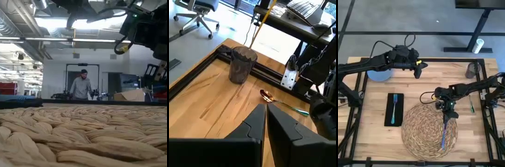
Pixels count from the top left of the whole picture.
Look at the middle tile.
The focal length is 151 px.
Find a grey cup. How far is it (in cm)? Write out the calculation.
Pixel: (241, 65)
Endpoints: (241, 83), (245, 46)
Apparent size = √((245 − 241)² + (83 − 46)²) = 37 px
Actual size ≈ 13.2 cm
Distance = focal length × actual size / apparent size = 151 × 13.2 / 37 = 53.9 cm
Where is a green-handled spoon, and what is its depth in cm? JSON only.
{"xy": [281, 103], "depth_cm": 55.0}
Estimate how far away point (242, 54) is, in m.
0.522
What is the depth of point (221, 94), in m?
0.497
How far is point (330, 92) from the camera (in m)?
0.251
